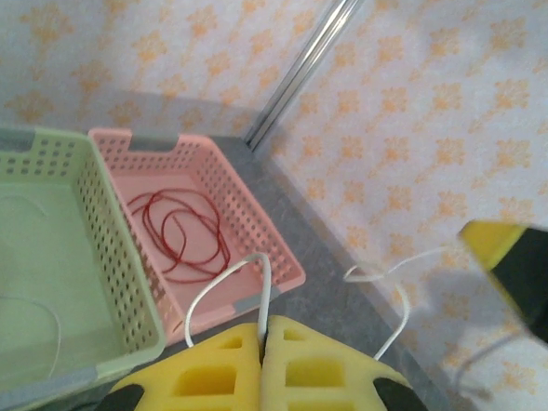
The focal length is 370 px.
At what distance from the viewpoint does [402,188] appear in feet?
2.326

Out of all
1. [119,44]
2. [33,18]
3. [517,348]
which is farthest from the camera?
[517,348]

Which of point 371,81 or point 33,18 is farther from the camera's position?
point 371,81

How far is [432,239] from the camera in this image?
686 millimetres

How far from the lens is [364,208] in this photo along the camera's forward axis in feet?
2.499

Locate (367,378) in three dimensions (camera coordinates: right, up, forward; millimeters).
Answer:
(16, -30, 63)

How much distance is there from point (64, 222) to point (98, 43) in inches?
9.86

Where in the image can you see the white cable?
[266, 285]

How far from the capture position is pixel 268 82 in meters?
0.785

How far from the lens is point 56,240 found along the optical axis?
0.422m

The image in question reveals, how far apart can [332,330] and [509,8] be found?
57.7 centimetres

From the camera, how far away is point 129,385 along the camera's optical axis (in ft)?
0.200

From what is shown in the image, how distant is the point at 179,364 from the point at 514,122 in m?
0.675

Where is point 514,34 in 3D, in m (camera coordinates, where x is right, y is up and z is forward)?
(0.374, 0.266, 0.572)

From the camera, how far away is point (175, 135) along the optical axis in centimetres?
56.6

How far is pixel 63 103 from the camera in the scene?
529 mm

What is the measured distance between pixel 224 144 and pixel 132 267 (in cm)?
47.3

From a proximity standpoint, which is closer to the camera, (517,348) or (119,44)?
(119,44)
